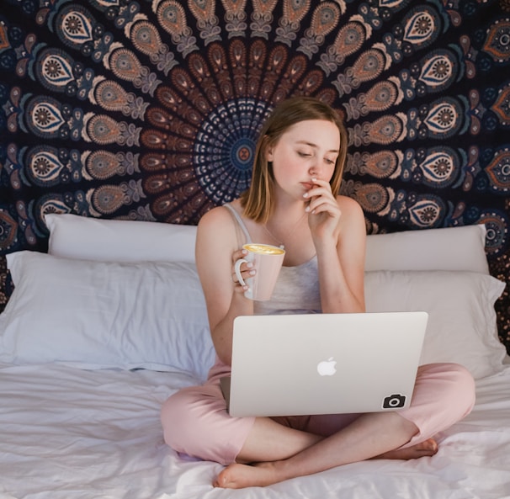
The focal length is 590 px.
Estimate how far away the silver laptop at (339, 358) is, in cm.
113.4
